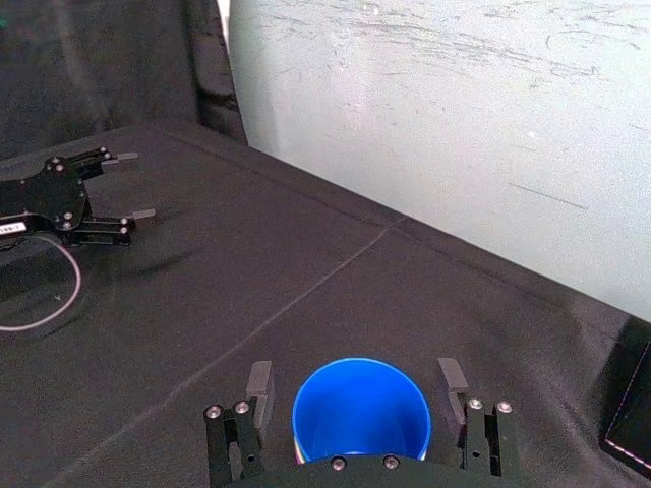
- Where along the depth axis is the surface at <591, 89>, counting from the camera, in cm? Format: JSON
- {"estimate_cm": 52.9}
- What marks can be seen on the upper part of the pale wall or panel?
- It has dark scuffs and scratches running across it.
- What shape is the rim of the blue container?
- Round, like a circle
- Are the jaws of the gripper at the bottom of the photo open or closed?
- The jaws are open, with a wide gap between them.
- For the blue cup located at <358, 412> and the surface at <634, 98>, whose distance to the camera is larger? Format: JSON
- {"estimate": "surface at <634, 98>"}
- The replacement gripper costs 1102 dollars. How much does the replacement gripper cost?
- The replacement gripper costs 1102 dollars.
